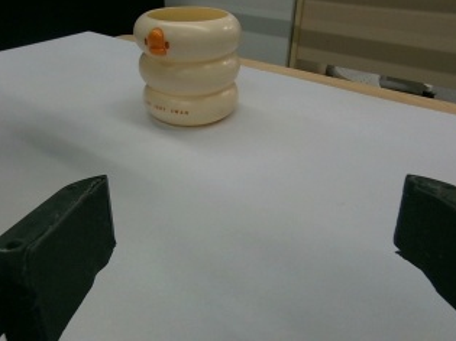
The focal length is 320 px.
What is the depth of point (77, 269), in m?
0.072
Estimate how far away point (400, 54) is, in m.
1.264
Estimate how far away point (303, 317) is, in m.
0.162
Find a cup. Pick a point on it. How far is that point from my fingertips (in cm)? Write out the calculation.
Where the fingertips would meet: pixel (251, 185), depth: about 11.2 cm
Cup: pixel (187, 35), depth: about 26.7 cm
Forward = object depth - fingertip depth = 26.7 - 11.2 = 15.5 cm
Right of the fingertips: about -4.2 cm
Down from the fingertips: about -11.9 cm
Straight-line distance = sqrt(forward^2 + right^2 + down^2) = sqrt(15.5^2 + (-4.2)^2 + (-11.9)^2) = 20.0 cm
